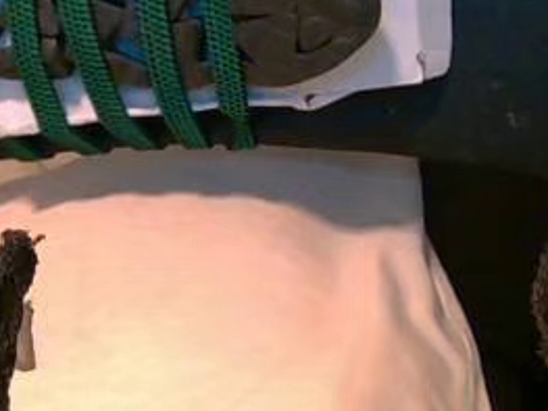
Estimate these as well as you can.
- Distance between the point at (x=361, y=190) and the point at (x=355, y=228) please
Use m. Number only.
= 0.030
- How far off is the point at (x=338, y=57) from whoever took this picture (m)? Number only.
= 0.368
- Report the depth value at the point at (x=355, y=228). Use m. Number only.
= 0.445
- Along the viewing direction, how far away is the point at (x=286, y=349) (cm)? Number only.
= 35.7
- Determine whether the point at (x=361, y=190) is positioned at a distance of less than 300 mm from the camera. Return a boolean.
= false
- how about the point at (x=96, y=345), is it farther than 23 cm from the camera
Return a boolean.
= true
